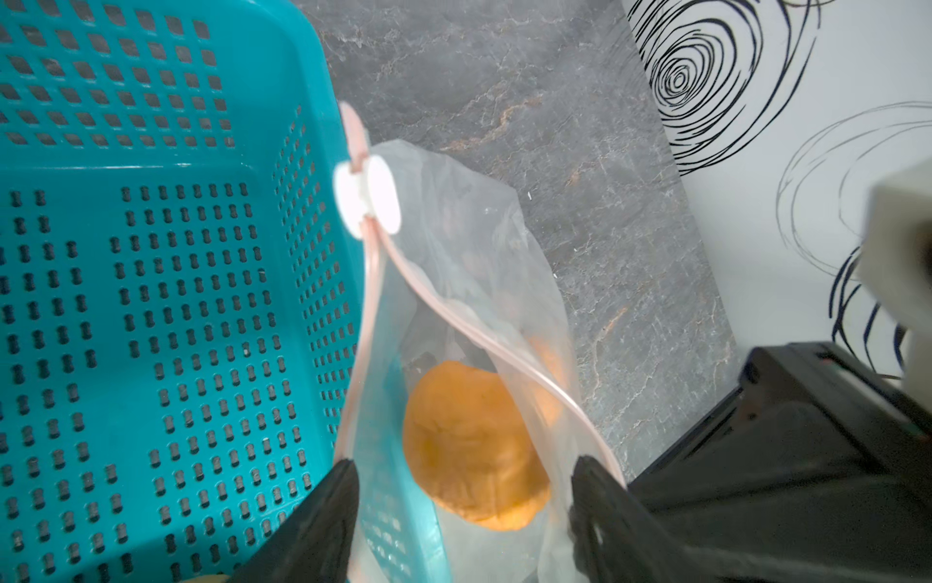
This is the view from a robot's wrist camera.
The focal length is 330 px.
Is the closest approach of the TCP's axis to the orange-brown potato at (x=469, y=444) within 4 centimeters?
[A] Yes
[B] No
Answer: A
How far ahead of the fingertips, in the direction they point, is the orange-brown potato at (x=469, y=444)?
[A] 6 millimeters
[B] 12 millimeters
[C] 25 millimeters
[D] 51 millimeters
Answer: C
